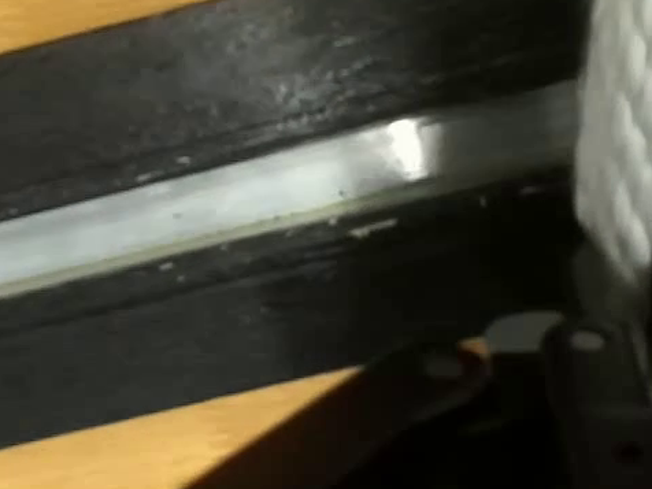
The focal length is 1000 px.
the spot at pixel <411, 384> distance from lens:
11.6 centimetres.
farthest of the spot at pixel <362, 237> and the spot at pixel <640, 282>:
The spot at pixel <362, 237>.
range the spot at pixel <455, 262> to the spot at pixel <377, 208>:
1.6 centimetres.
farther from lens, the spot at pixel <414, 148> or the spot at pixel <333, 412>:
The spot at pixel <414, 148>.
3D dist the spot at pixel <414, 148> to the spot at pixel <362, 237>:
1.8 centimetres.
camera range to the spot at pixel <455, 262>:
17.4 centimetres.
the spot at pixel <377, 208> depth (from camera):
17.4 centimetres.
real distance the spot at pixel <333, 412> to the spot at pixel <411, 384>:
1.0 centimetres.
